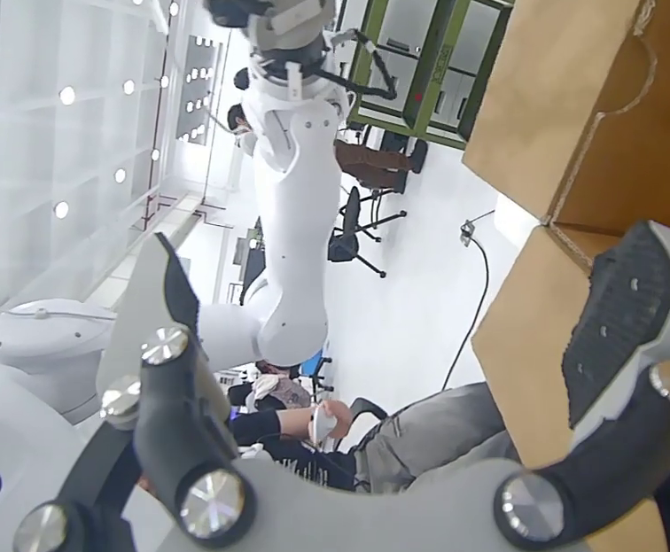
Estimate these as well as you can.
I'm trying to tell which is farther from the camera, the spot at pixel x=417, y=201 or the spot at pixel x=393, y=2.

The spot at pixel x=417, y=201, by depth.

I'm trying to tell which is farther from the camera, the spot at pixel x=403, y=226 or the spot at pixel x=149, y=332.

The spot at pixel x=403, y=226, by depth.

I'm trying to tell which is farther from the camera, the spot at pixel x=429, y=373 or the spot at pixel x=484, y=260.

The spot at pixel x=429, y=373, by depth.

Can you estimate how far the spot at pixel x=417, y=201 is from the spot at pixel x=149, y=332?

approx 3.00 m

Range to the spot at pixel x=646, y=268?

Looks like 0.08 m.

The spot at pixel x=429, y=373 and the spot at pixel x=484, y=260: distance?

My estimate is 0.75 m.

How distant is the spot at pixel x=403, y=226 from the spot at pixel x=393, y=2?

1.80 m

